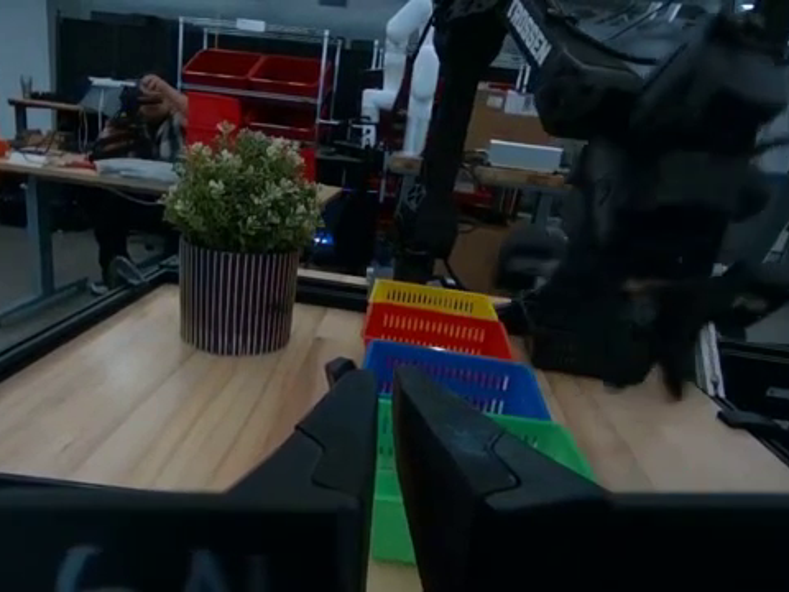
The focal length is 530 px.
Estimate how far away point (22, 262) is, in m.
4.093
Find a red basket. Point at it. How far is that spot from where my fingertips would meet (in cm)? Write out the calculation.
Where the fingertips would meet: at (394, 394), depth ≈ 11.0 cm
Red basket: at (423, 328), depth ≈ 66.3 cm
Forward = object depth - fingertip depth = 66.3 - 11.0 = 55.3 cm
Right of the fingertips ≈ 8.8 cm
Down from the fingertips ≈ 1.4 cm
Total distance = sqrt(forward^2 + right^2 + down^2) = sqrt(55.3^2 + 8.8^2 + 1.4^2) = 56.0 cm
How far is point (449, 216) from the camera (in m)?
0.709
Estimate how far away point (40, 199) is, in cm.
293.9
